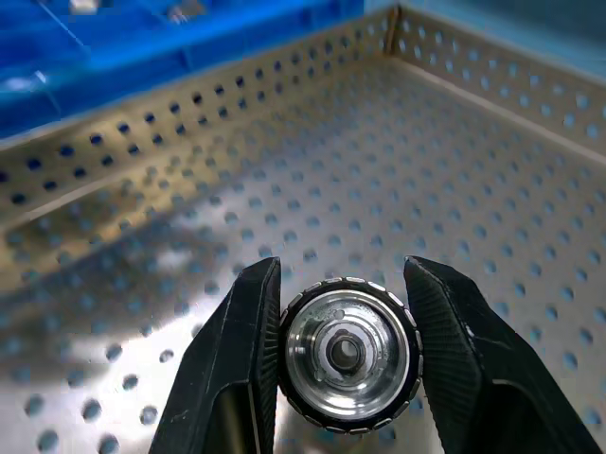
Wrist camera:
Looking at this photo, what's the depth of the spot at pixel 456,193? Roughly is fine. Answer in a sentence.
The range from the camera to the spot at pixel 456,193 is 21 cm.
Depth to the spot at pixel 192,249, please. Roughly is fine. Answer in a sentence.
The distance between the lens and the spot at pixel 192,249 is 18 cm.
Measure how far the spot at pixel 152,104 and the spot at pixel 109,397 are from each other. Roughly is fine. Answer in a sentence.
Between the spot at pixel 152,104 and the spot at pixel 109,397, the distance is 15 cm.
